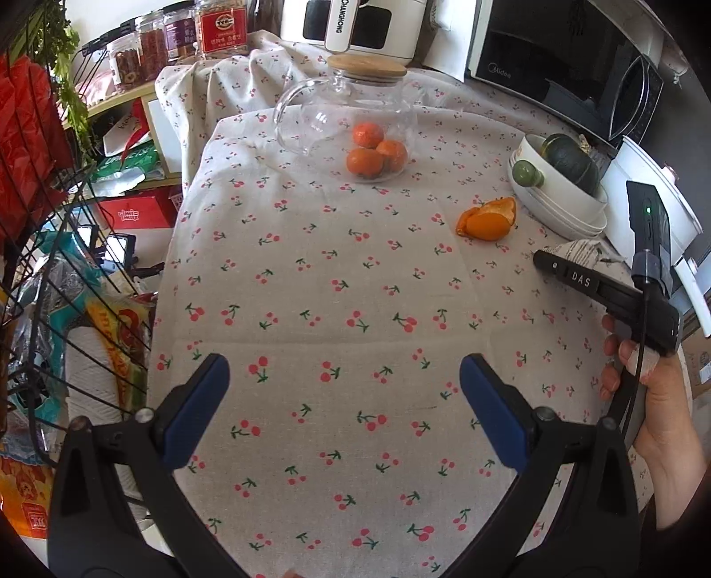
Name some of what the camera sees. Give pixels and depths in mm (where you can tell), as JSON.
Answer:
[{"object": "glass teapot", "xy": [347, 120]}, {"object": "wrapper", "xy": [582, 251]}, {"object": "orange peel", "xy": [489, 220], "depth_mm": 237}]

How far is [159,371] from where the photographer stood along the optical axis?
168 millimetres

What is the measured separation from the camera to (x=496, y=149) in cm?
37.3

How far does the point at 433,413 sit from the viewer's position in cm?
15.5

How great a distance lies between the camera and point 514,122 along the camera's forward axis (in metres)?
0.332

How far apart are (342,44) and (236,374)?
1.281 feet

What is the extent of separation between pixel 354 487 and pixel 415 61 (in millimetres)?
582

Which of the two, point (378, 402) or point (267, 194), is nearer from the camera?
point (378, 402)

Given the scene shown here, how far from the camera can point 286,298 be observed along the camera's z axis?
0.193 meters

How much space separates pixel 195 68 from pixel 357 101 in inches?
11.82

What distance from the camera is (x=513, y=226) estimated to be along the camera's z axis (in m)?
0.269

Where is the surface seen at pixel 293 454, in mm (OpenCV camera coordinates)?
(-29, 102, 134)

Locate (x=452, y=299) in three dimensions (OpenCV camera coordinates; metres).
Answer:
(0.087, 0.016, 0.206)

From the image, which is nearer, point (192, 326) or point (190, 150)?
point (192, 326)

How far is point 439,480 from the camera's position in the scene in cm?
12.9

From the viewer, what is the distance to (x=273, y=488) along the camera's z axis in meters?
0.120

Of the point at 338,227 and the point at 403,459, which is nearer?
the point at 403,459

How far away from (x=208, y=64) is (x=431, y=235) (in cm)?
42.6
